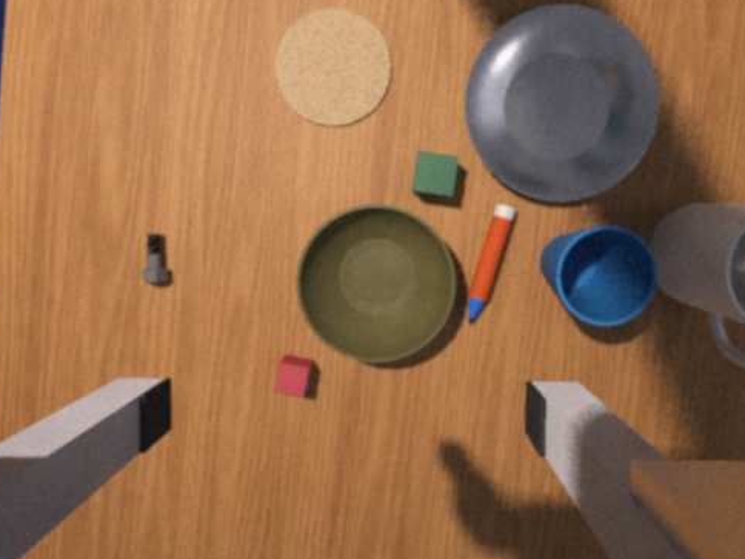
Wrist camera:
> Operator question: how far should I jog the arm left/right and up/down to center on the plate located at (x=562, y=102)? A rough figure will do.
156 millimetres right and 155 millimetres up
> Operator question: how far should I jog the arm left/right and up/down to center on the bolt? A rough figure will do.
197 millimetres left and 18 millimetres up
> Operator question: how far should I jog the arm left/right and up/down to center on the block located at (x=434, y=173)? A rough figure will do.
43 millimetres right and 91 millimetres up
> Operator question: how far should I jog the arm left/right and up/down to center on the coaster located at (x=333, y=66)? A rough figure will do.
42 millimetres left and 185 millimetres up
